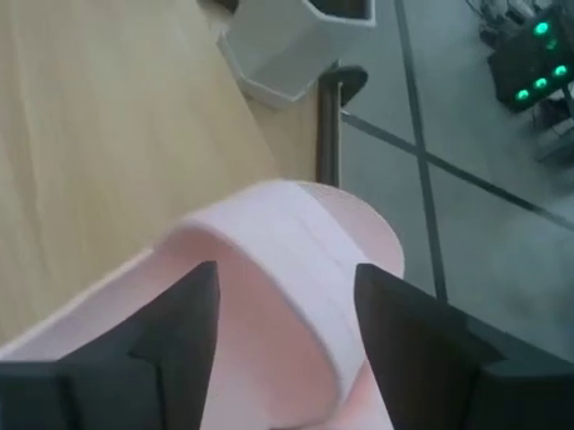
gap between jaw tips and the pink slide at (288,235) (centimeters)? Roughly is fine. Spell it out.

six centimetres

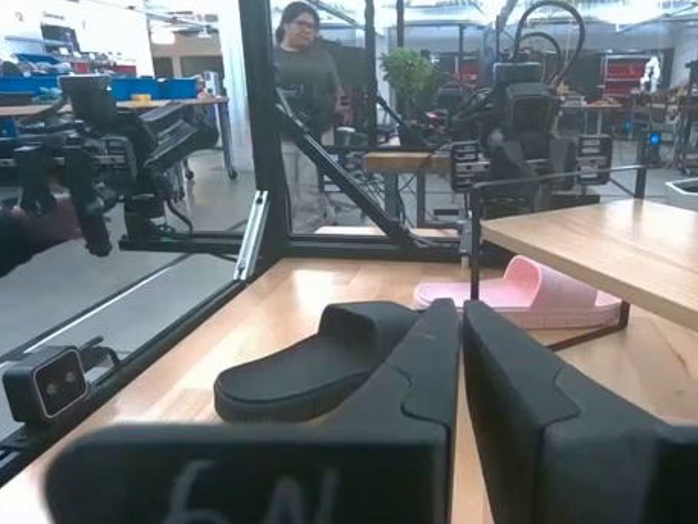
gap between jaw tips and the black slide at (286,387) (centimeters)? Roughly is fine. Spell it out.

thirty-two centimetres

